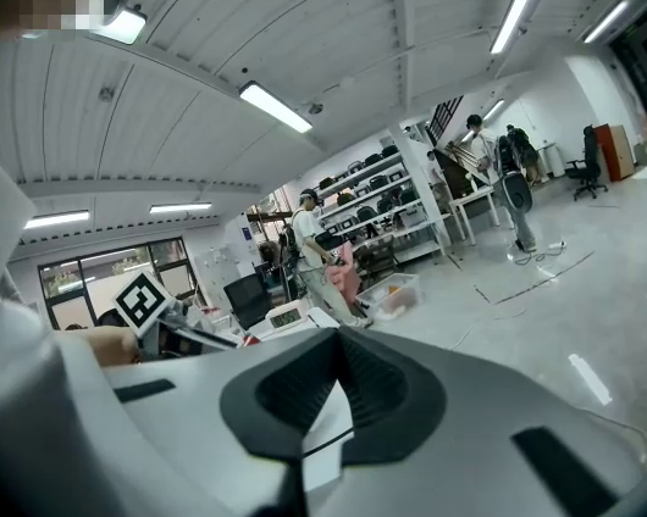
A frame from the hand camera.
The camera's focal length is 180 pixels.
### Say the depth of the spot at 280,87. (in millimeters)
about 1586 mm

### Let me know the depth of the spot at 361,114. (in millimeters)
about 2651 mm

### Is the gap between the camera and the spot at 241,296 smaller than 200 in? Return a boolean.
true

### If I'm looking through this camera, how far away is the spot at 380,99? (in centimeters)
about 232 cm

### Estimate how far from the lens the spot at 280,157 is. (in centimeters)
about 322 cm

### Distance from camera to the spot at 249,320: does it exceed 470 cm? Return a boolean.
false

